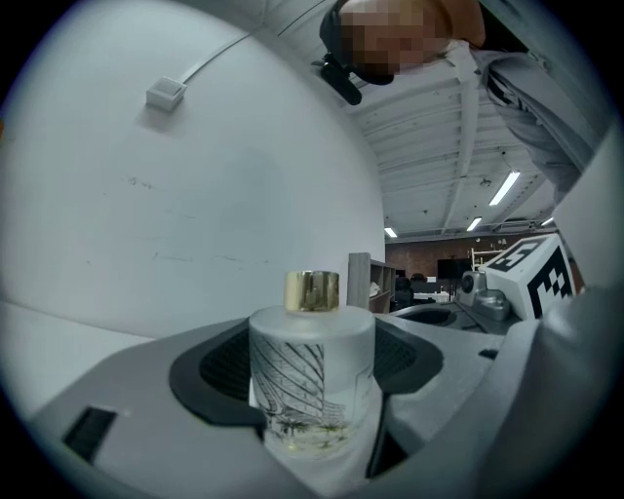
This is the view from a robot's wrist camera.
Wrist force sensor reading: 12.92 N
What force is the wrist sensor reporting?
12.92 N

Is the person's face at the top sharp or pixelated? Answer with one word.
Pixelated

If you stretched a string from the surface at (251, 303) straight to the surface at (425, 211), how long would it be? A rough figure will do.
approximately 428 cm

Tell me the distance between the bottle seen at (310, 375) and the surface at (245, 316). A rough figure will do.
approximately 39 cm

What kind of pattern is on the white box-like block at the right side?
Black and white square marker pattern

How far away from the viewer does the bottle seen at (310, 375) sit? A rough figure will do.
approximately 6 cm

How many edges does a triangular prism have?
Nine edges

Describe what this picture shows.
A frosted glass bottle with a shiny gold cap sits between the grey and black jaws of a gripper, with a white wall, an office-like room and a person in a cap behind it.

